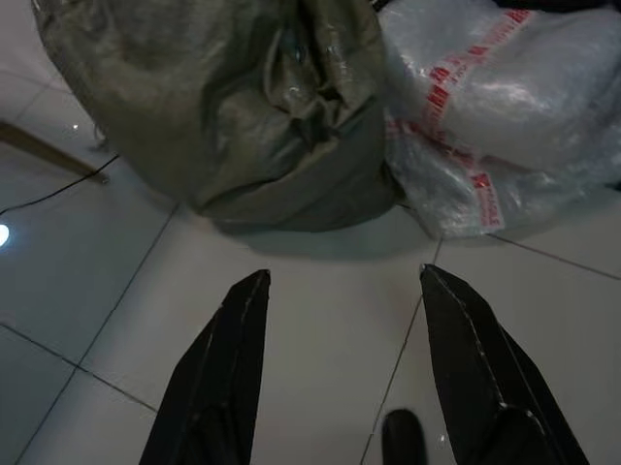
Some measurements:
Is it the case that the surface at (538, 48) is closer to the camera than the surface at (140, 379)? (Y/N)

Y

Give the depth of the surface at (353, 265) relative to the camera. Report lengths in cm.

80.9 cm

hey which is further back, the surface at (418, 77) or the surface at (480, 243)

the surface at (480, 243)

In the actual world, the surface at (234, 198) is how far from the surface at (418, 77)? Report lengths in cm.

35.7 cm

